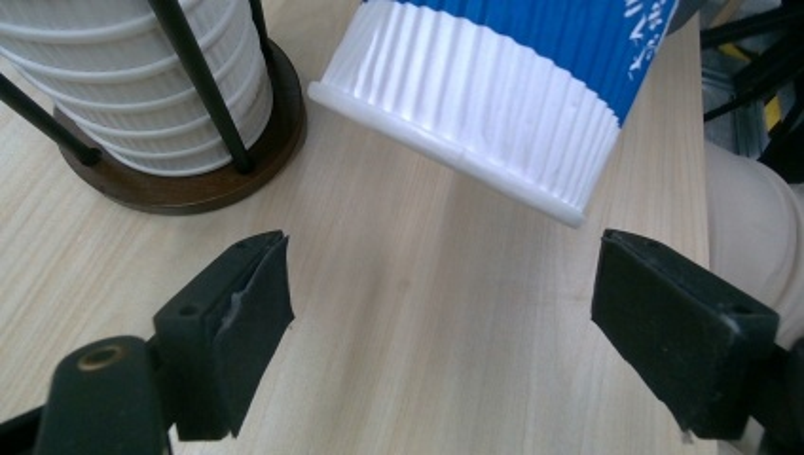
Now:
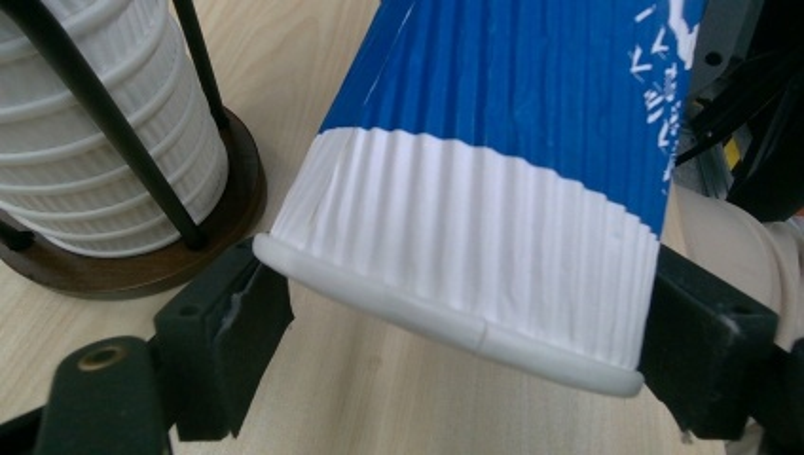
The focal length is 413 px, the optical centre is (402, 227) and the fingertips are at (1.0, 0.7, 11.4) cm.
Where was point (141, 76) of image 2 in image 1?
[207, 3]
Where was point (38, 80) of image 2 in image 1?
[125, 2]
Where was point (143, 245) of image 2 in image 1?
[198, 166]
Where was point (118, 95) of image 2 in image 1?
[190, 20]
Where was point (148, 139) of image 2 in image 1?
[211, 64]
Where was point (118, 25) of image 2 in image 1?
out of view
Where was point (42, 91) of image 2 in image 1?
[127, 13]
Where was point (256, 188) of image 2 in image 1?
[298, 119]
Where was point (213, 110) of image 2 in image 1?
[260, 40]
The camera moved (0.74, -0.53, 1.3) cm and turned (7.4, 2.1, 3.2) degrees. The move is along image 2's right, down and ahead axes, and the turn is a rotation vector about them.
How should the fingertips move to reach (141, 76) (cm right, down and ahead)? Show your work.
In image 1: (207, 3)
Lens distortion: small
Without the rotation = (207, 3) rotated by (-7.4, -2.1, -3.2) degrees = (190, 75)
Parallax in x = 190 − 141 = 49 px
Pixels from centre = 190 − 402 = -212 px
Depth = (focal length × move right − pixels from centre × move ahead) ÷ parallax = (413 × 0.74 − (-212) × 1.3) ÷ 49 = (305.62 − (-275.6)) ÷ 49 = 581.22 ÷ 49 = 11.9 cm
Right of the camera = (x − centre x) × depth ÷ focal length = (141 − 402) × 11.9 ÷ 413 = -7.5 cm
Down from the camera = (y − centre y) × depth ÷ focal length = (76 − 227) × 11.9 ÷ 413 = -4.4 cm
From the fingertips = (right, down, depth) − fingertips = (-7.5, -4.4, 11.9) − (1.0, 0.7, 11.4) = (-8.5, -5.1, 0.5) cm
Between the fingers? no
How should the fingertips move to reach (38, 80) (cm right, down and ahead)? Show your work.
In image 1: (125, 2)
Lens distortion: small
Without the rotation = (125, 2) rotated by (-7.4, -2.1, -3.2) degrees = (109, 78)
Parallax in x = 109 − 38 = 71 px
Pixels from centre = 109 − 402 = -293 px
Depth = (focal length × move right − pixels from centre × move ahead) ÷ parallax = (413 × 0.74 − (-293) × 1.3) ÷ 71 = (305.62 − (-380.9)) ÷ 71 = 686.52 ÷ 71 = 9.7 cm
Right of the camera = (x − centre x) × depth ÷ focal length = (38 − 402) × 9.7 ÷ 413 = -8.5 cm
Down from the camera = (y − centre y) × depth ÷ focal length = (80 − 227) × 9.7 ÷ 413 = -3.5 cm
From the fingertips = (right, down, depth) − fingertips = (-8.5, -3.5, 9.7) − (1.0, 0.7, 11.4) = (-9.5, -4.2, -1.7) cm
Between the fingers? no
